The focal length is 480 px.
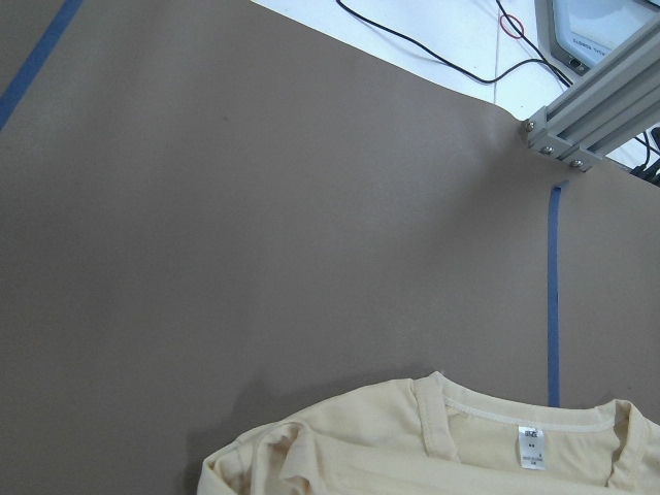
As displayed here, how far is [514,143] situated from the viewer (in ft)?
1.39

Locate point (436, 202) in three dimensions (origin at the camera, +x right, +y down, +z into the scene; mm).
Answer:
(82, -37, 371)

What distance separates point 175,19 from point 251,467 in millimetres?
307

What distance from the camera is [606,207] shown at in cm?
43.7

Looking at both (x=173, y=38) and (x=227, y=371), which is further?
(x=173, y=38)

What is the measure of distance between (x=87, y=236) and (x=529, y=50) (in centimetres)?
63.6

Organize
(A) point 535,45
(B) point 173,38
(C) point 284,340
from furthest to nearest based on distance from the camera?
(A) point 535,45
(B) point 173,38
(C) point 284,340

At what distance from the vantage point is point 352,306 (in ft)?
1.03

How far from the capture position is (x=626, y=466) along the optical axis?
336 millimetres

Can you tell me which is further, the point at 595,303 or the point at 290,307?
the point at 595,303

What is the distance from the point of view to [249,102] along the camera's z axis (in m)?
0.34

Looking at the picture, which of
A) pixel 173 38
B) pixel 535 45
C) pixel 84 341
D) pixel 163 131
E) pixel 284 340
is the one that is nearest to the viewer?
pixel 84 341

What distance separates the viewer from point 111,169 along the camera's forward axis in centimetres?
29.2

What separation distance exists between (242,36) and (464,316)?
26.6 centimetres

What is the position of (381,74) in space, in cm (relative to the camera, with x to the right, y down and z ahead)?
(4.2, -14.6, 40.0)

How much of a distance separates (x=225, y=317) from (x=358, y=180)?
14.1 centimetres

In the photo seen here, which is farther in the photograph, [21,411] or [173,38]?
[173,38]

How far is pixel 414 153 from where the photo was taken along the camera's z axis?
0.38m

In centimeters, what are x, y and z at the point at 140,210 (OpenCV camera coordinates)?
(-11.4, -2.4, 28.8)

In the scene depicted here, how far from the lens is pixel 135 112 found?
31.1 cm

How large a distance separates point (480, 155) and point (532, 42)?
382 mm

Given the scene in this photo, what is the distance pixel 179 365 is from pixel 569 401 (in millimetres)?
273

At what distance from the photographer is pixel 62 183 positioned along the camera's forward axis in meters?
0.28
